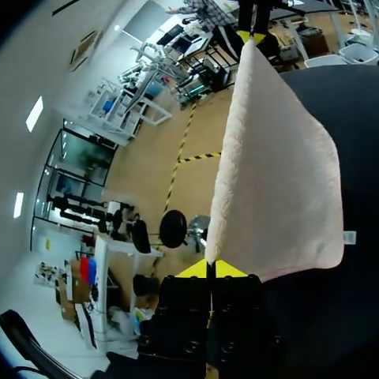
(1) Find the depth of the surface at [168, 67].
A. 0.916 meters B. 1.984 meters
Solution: B
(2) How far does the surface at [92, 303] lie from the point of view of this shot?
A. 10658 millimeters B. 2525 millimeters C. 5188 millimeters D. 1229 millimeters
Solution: D
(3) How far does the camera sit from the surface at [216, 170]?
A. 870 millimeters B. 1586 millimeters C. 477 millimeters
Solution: B
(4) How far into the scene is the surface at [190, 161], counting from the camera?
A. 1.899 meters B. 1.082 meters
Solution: A
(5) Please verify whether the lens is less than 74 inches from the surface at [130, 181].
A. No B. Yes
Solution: A
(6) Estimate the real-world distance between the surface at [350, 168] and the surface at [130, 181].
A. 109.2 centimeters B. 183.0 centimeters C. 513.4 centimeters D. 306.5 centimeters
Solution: D
